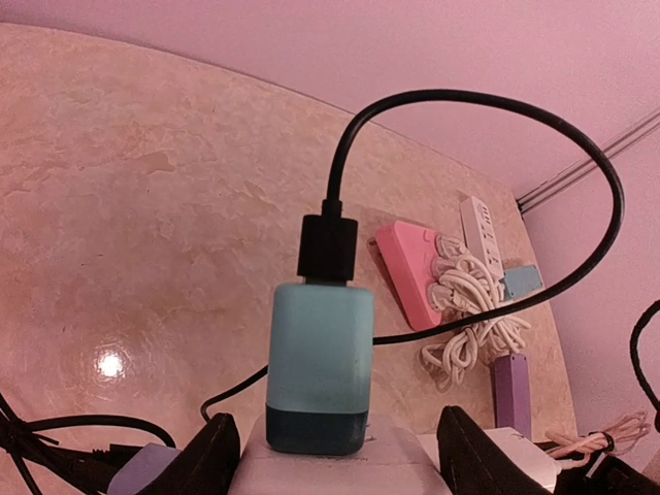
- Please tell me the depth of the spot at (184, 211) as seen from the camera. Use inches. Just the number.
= 13
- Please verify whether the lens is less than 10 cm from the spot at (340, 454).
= Yes
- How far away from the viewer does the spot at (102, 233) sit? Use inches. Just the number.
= 11
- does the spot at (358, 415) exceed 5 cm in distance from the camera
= Yes
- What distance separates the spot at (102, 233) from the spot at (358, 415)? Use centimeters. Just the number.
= 29
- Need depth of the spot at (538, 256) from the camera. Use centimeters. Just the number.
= 82
